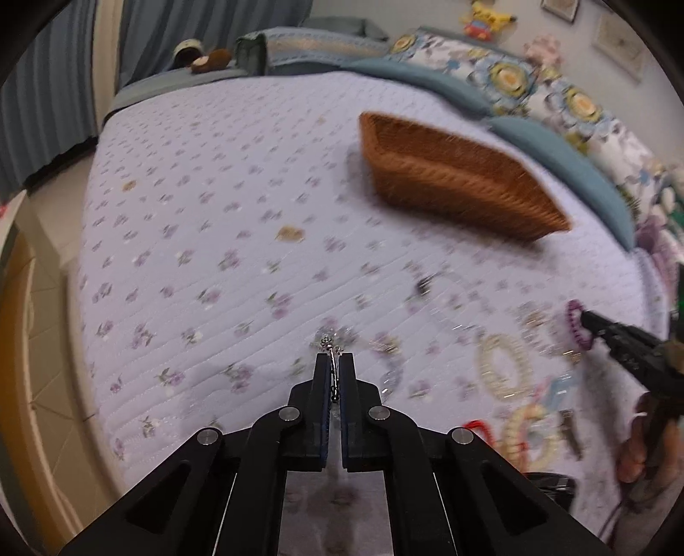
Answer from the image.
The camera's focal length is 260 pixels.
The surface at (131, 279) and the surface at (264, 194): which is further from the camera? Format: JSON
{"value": "surface at (264, 194)"}

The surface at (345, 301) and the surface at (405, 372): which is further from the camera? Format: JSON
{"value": "surface at (345, 301)"}

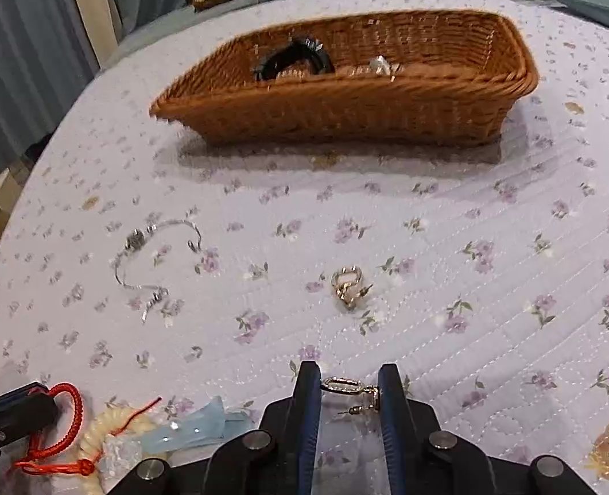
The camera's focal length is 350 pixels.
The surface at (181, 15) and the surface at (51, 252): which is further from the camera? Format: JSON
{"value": "surface at (181, 15)"}

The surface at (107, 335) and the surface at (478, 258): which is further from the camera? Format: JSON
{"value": "surface at (107, 335)"}

